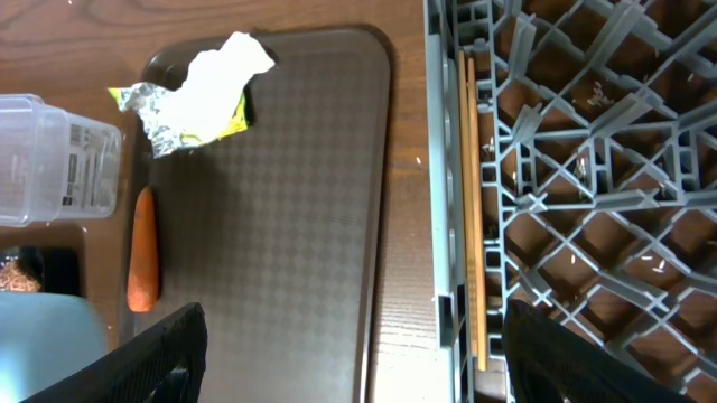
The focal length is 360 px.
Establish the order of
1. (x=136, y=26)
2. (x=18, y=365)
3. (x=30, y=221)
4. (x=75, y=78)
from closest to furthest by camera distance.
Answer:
(x=18, y=365) → (x=30, y=221) → (x=136, y=26) → (x=75, y=78)

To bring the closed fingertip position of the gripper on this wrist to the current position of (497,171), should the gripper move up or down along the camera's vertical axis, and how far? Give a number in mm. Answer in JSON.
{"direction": "up", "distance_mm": 57}

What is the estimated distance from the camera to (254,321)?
1.209 ft

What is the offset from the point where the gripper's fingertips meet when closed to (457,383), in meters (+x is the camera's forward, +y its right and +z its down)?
(0.126, 0.063, 0.077)

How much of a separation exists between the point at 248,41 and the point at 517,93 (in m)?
0.261

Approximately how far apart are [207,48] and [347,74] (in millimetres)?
171

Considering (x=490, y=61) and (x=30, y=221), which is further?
(x=30, y=221)

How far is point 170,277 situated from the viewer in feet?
1.336

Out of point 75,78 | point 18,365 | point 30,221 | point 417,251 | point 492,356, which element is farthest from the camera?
point 75,78

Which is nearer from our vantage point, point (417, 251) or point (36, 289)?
point (417, 251)

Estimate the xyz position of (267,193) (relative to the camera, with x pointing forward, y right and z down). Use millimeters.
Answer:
(371, -90, -7)

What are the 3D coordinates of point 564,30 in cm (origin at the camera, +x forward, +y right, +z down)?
(28.6, 16.6, -13.4)

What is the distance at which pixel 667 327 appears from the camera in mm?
237

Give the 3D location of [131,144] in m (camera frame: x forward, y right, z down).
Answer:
(0.431, -0.267, -0.066)

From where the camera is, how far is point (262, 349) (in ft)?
1.194

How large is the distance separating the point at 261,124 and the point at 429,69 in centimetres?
21.0

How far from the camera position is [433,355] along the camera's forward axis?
312 mm

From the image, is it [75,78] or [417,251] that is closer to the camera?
[417,251]

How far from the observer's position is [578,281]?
0.277 meters

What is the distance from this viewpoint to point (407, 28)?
33.3 cm

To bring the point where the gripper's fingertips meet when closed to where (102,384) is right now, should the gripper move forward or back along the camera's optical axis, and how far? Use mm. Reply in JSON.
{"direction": "back", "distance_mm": 34}

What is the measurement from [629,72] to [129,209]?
50.8 cm

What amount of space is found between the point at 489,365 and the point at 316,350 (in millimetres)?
154

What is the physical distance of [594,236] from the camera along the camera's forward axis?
0.901ft

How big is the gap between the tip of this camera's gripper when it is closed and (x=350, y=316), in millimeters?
251

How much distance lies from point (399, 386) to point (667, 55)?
33.3 centimetres

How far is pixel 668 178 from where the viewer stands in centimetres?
24.3
